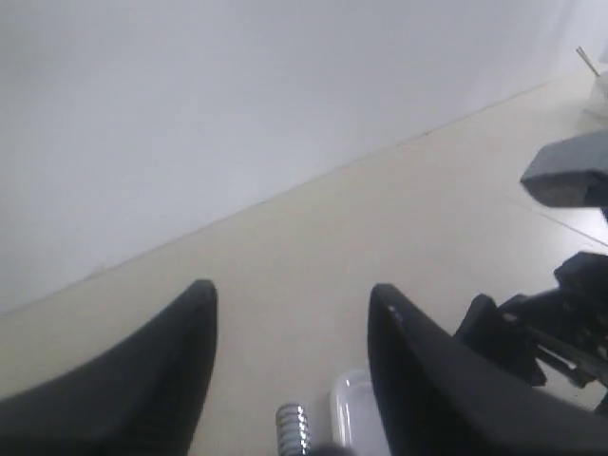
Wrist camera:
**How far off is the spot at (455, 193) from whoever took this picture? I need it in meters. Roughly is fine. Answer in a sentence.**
The range from the camera to the spot at (455, 193) is 0.75 m.

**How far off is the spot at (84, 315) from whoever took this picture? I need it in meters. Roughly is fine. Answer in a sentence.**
The range from the camera to the spot at (84, 315) is 0.48 m.

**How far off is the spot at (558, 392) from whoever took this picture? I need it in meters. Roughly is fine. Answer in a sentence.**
The range from the camera to the spot at (558, 392) is 0.44 m.

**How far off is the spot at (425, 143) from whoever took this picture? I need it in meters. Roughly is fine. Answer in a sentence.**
The range from the camera to the spot at (425, 143) is 0.91 m.

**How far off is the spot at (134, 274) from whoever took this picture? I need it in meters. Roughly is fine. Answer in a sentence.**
The range from the camera to the spot at (134, 274) is 0.54 m.

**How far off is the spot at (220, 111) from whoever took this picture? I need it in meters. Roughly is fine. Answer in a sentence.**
The range from the camera to the spot at (220, 111) is 0.55 m.

